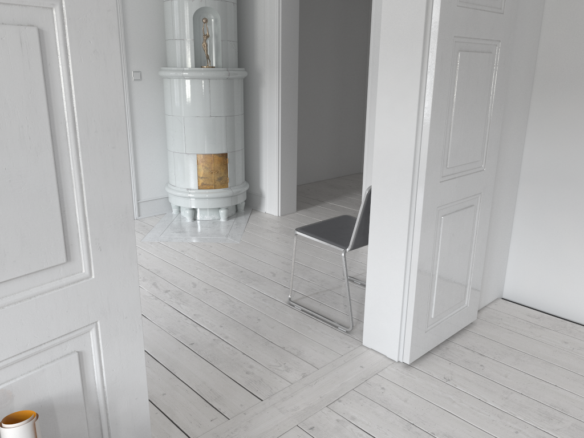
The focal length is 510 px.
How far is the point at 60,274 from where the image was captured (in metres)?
1.12

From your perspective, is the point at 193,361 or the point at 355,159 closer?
the point at 193,361

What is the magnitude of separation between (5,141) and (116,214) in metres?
0.30

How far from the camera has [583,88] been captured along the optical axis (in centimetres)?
265

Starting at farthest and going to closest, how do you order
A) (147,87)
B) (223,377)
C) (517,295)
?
(147,87), (517,295), (223,377)

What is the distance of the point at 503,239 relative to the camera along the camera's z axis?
9.87 feet

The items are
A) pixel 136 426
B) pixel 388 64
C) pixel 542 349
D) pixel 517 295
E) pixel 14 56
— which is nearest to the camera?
pixel 14 56

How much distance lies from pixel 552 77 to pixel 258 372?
2.20m

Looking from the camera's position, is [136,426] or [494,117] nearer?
[136,426]

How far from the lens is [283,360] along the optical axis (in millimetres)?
2451

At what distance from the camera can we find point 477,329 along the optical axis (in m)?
2.76

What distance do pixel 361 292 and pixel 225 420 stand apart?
4.60 feet

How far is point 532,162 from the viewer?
9.55 feet

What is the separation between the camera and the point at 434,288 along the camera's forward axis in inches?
95.0

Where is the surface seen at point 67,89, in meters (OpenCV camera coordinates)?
(-0.47, -0.27, 1.06)

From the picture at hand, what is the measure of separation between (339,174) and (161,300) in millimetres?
3900

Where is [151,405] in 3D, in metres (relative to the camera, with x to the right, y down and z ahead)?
(-0.59, 0.79, 2.11)

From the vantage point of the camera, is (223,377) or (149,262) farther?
(149,262)

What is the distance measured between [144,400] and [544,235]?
97.0 inches

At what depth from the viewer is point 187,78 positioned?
4.20 m

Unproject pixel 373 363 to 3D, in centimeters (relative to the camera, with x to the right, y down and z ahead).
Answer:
(39, 70, 243)

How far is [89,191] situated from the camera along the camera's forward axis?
1.14m

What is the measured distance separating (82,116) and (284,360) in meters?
1.69
